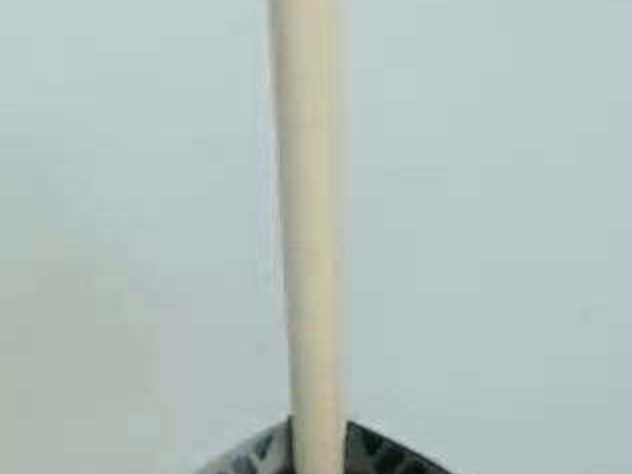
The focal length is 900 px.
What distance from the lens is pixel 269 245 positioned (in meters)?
0.431

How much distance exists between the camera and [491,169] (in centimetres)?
44.8

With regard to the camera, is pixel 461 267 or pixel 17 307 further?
pixel 461 267

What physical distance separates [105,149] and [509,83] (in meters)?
0.184

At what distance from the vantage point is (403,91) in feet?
1.327

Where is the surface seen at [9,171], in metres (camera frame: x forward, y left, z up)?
(0.370, 0.121, 0.026)

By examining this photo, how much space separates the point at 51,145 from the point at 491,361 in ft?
0.963

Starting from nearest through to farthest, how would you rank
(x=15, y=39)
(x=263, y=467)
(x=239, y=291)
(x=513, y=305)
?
(x=263, y=467)
(x=15, y=39)
(x=239, y=291)
(x=513, y=305)

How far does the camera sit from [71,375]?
1.442 feet

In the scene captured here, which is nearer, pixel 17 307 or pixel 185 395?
pixel 17 307

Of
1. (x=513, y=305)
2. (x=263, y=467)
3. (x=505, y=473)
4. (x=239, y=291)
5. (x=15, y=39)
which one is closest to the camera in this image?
(x=263, y=467)

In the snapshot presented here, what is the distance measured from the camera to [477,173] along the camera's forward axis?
0.447 m

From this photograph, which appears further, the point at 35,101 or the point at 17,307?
the point at 17,307

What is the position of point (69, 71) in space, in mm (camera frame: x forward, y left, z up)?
(354, 93, 62)

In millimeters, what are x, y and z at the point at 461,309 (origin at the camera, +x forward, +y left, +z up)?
(503, -82, -40)

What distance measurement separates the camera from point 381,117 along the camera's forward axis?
40.9 centimetres

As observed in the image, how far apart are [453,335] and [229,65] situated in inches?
8.73

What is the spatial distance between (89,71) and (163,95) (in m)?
0.030

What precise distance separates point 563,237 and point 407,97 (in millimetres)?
146

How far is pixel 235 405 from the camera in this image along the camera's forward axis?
0.489m

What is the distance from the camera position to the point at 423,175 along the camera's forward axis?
43.7 cm

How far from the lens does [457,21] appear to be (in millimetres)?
398

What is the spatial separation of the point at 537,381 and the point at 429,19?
27.5 cm
